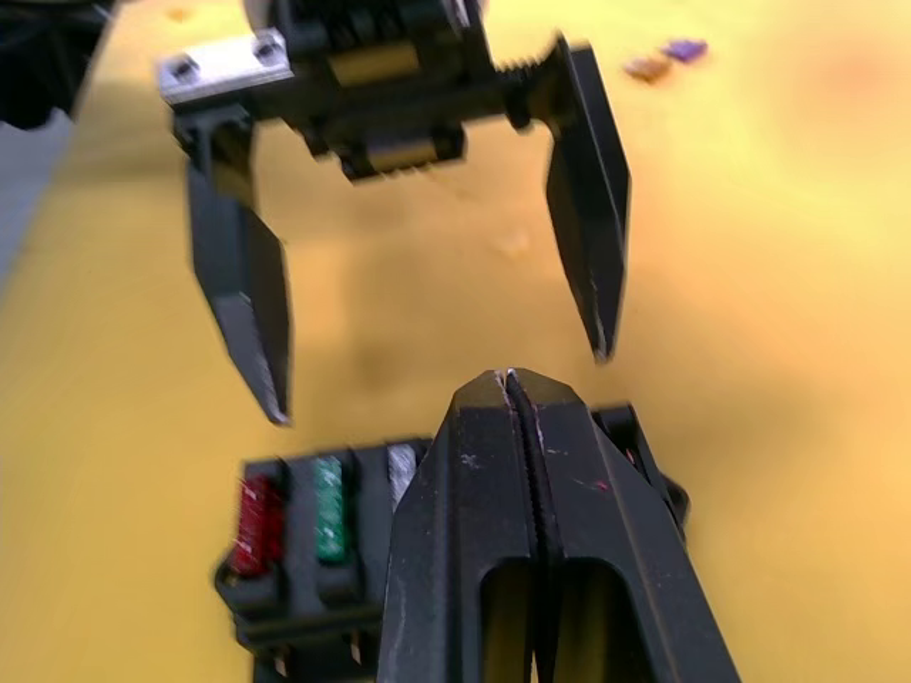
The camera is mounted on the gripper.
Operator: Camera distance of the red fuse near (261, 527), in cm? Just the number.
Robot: 12.0
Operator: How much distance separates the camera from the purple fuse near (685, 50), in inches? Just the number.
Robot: 11.0
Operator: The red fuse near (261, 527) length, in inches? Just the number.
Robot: 0.8
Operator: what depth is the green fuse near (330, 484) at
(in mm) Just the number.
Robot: 122
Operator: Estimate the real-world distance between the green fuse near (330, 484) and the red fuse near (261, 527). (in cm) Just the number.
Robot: 1.7
